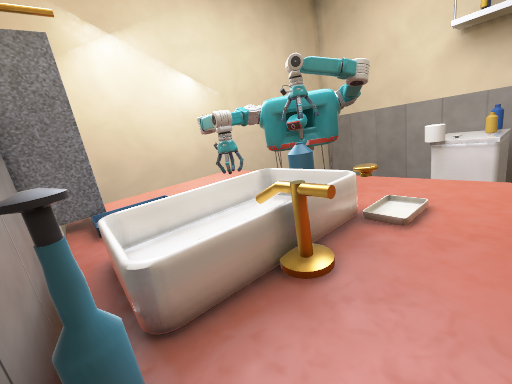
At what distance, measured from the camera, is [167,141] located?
1918mm

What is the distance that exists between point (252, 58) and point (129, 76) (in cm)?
117.4

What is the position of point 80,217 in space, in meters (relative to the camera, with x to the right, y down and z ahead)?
(-0.598, 0.087, 0.819)

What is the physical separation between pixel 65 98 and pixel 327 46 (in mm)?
2903

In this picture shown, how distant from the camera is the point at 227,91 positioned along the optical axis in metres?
2.21

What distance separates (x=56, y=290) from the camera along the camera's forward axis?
6.62 inches

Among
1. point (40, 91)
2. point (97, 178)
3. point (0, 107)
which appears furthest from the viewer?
point (97, 178)

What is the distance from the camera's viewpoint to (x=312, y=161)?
789 mm

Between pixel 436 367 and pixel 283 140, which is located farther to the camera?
pixel 283 140

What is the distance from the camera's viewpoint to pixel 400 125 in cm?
248.0

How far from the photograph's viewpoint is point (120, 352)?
190 mm

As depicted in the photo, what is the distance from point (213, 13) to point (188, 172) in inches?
54.10

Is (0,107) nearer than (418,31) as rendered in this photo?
Yes

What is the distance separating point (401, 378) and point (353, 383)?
0.04 m

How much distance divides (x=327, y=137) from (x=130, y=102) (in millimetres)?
1401

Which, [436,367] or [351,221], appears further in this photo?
[351,221]

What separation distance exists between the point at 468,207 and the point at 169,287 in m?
0.59

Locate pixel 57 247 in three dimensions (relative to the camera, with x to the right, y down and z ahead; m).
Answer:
(-0.138, 0.039, 0.167)

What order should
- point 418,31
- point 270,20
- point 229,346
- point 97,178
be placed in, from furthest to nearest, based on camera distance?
point 270,20, point 418,31, point 97,178, point 229,346

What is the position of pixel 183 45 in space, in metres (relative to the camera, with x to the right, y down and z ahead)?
(-0.580, -1.172, 1.924)

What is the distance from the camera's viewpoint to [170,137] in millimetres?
1930

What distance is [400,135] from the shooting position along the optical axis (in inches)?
98.67

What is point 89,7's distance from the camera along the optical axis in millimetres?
1537
